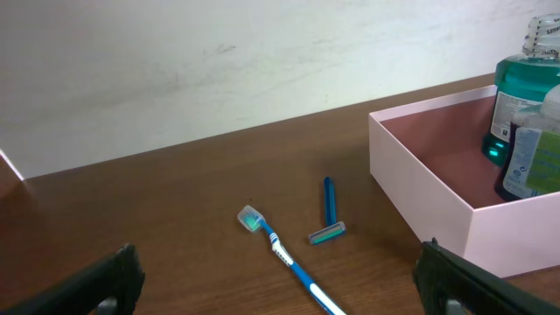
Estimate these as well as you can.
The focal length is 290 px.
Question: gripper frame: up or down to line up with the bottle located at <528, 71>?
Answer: In the tool frame, pointing straight at the bottle located at <528, 71> requires the gripper to move up.

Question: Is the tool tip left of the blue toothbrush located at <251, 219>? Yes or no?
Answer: No.

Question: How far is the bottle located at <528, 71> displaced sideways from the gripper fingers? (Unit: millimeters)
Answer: Measured left/right from the fingertips, the bottle located at <528, 71> sits 257 millimeters to the right.

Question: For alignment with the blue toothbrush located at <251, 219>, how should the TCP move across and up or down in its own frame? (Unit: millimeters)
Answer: To line the gripper up with the blue toothbrush located at <251, 219> in its own frame, it should move 36 millimeters to the left and 152 millimeters down.

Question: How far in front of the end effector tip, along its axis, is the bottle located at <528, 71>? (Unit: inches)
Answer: The forward offset of the bottle located at <528, 71> from the gripper's fingertips along the gripper's pointing direction is 9.1 inches.

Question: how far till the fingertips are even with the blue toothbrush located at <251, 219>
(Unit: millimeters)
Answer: Along the gripper's pointing direction, the blue toothbrush located at <251, 219> lies ahead of the fingertips by 214 millimeters.

